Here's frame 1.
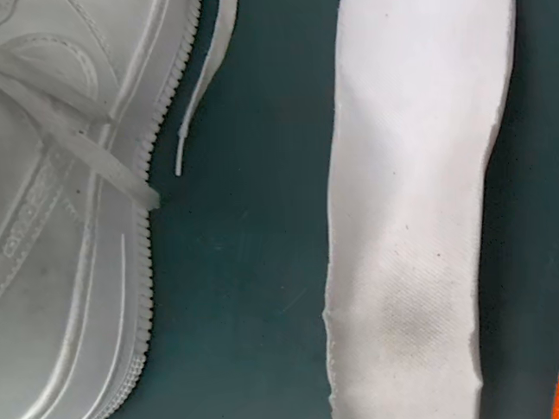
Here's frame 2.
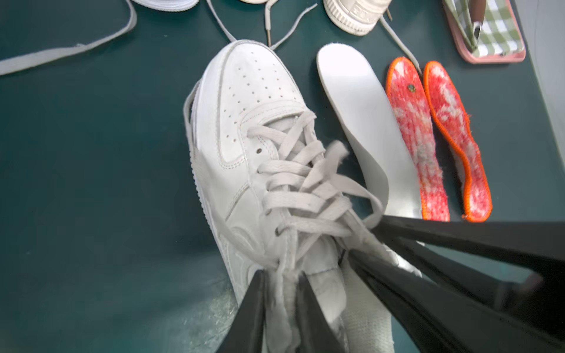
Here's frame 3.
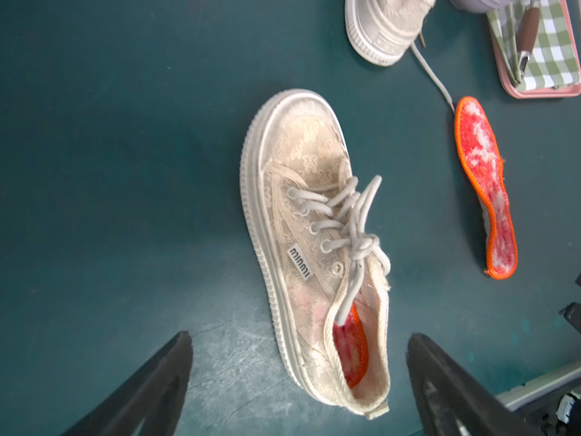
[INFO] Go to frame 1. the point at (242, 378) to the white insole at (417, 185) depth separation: 1.6 inches
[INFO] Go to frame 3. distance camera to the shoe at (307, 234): 6.7 inches
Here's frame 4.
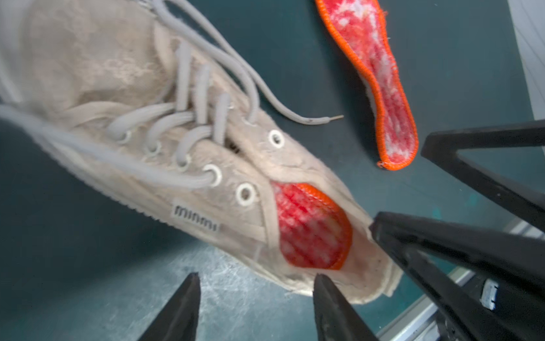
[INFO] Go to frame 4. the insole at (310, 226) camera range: 4.7 inches
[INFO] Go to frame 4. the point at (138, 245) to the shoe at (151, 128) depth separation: 1.8 inches
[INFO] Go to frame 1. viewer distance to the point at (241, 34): 13.2 inches
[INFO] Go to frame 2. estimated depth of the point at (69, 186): 5.6 inches
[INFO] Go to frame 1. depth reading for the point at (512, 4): 9.2 inches
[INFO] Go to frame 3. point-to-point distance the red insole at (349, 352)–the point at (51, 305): 8.5 inches
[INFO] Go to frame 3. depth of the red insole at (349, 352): 7.3 inches
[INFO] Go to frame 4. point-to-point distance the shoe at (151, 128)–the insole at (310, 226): 3.6 inches
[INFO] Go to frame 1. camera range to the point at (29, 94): 10.4 inches
